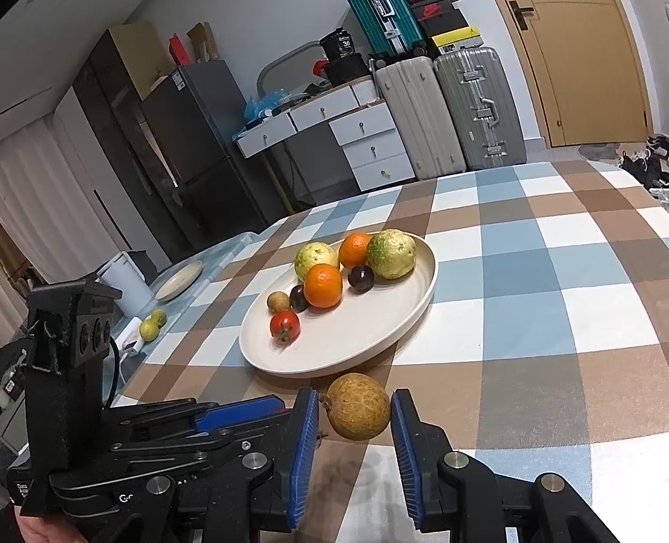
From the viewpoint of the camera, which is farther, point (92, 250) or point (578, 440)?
point (92, 250)

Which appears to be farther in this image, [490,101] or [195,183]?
[195,183]

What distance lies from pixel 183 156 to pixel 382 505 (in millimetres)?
2469

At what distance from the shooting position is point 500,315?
0.213 metres

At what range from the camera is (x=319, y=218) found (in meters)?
0.588

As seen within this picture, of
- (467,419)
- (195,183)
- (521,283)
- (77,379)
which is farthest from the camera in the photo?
(195,183)

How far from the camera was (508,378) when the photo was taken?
168 mm

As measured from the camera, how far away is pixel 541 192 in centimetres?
34.3

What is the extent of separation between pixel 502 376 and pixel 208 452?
0.172 metres

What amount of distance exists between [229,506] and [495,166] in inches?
71.47

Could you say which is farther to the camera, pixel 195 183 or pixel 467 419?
pixel 195 183

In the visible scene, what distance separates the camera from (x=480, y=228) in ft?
1.073

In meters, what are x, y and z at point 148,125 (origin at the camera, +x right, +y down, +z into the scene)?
(-1.417, -1.174, 1.999)

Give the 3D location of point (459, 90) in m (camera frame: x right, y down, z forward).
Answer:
(0.603, -0.945, 1.364)

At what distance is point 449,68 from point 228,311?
1.576 meters

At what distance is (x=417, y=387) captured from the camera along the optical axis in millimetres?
194

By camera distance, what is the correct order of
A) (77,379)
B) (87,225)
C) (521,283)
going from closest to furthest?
(77,379)
(521,283)
(87,225)

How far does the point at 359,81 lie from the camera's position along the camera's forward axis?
1559mm

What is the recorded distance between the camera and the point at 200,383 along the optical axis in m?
0.308

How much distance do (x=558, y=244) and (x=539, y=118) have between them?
6.796 ft

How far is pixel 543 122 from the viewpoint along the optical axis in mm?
1656

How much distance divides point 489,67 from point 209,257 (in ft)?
5.057

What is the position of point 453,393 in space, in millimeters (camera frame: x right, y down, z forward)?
(73, 73, 177)
